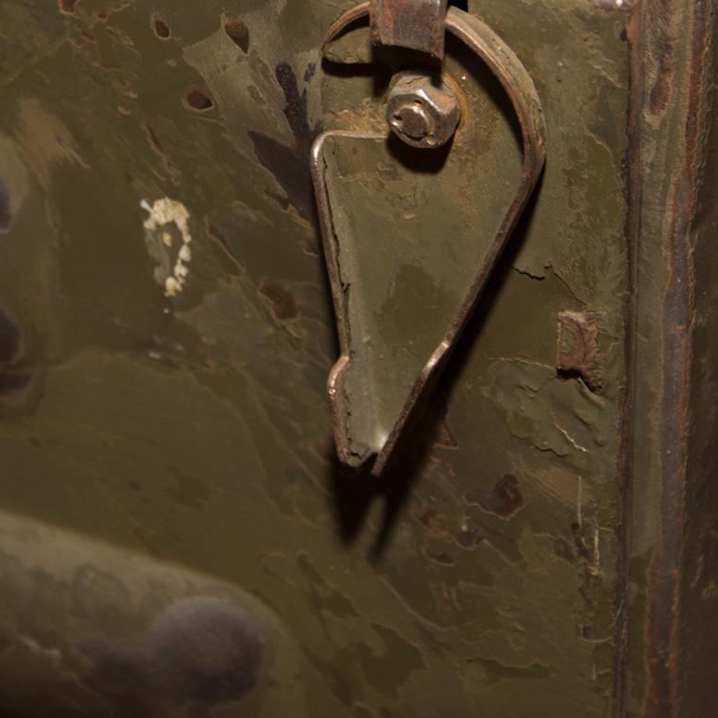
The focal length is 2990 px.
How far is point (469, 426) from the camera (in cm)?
50.9
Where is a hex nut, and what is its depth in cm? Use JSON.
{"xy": [421, 110], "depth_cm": 46.9}
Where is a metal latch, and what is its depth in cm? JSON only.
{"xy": [420, 171], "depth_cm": 48.0}
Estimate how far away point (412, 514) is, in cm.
52.6
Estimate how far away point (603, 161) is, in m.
0.47
